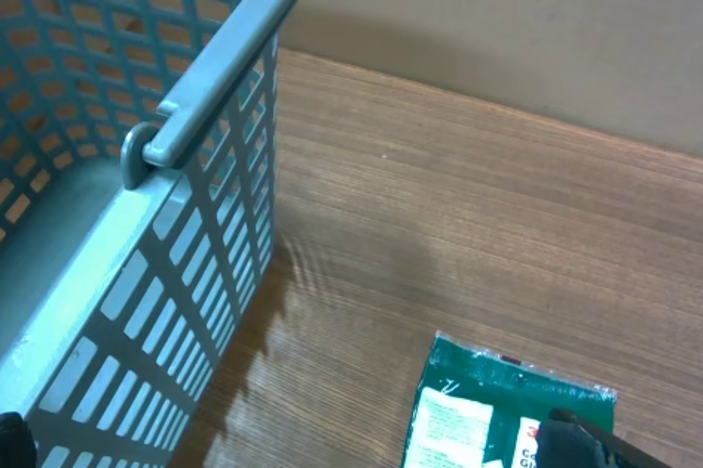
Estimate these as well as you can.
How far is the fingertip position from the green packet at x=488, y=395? 31 cm
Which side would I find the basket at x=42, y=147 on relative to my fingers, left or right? Left
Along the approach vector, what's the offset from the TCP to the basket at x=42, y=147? 37 cm
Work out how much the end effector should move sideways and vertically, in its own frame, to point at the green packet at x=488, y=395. Right 15 cm / down 17 cm
